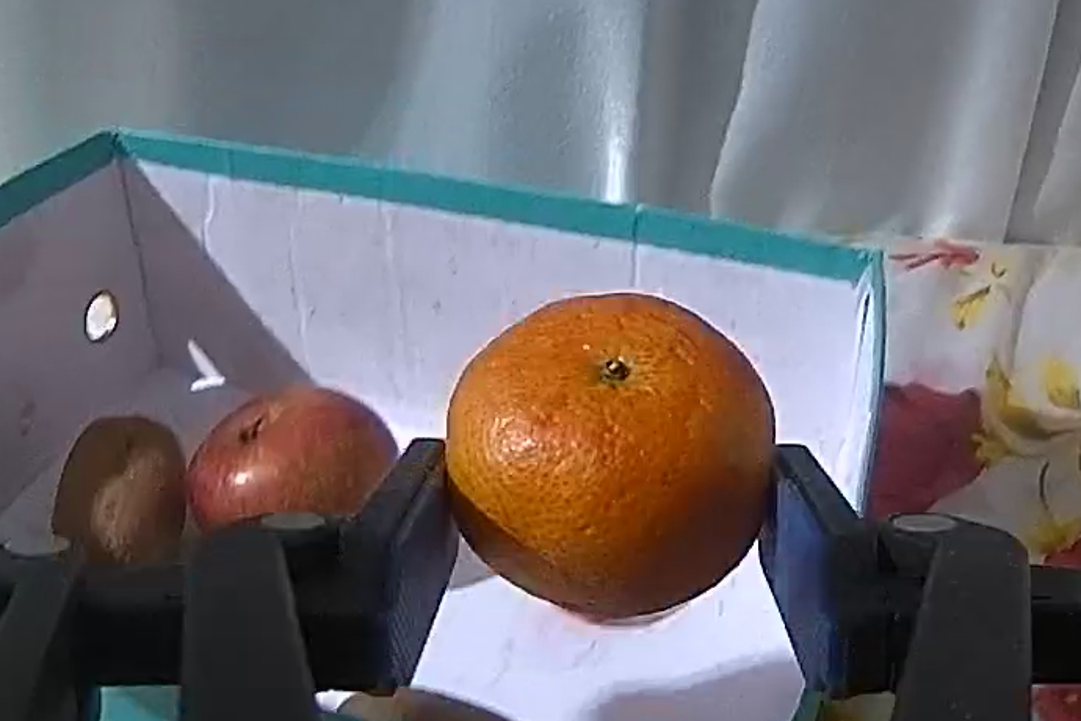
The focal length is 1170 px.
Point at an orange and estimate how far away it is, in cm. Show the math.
Position in the image: (608, 431)
Opposite edges: (447, 456), (771, 456)
Size in pixels = 771 - 447 = 324 px
Real size ≈ 3.7 cm
Distance from the camera = focal length * real size / size in pixels = 1170 * 3.7 / 324 = 13.4 cm
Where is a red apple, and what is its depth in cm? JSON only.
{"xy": [304, 445], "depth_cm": 34.1}
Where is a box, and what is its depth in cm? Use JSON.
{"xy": [130, 275], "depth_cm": 43.7}
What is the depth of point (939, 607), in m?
0.08
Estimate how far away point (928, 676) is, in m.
0.07
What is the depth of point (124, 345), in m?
0.44
